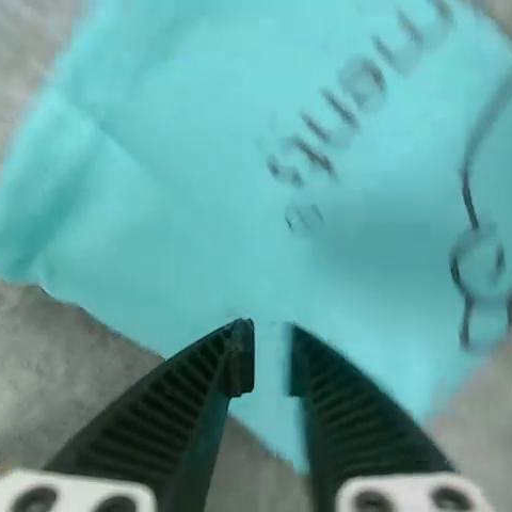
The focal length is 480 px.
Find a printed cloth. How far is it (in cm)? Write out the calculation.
Pixel: (362, 161)
Edges: (72, 40), (508, 315)
Span in the image = sqrt((508 - 72)**2 + (315 - 40)**2) = 515 px
Actual span ~ 17.3 cm
Depth = focal length * actual span / span in the image = 480 * 17.3 / 515 = 16.1 cm
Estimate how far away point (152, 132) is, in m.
0.158
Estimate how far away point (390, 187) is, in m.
0.161
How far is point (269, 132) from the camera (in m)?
0.157
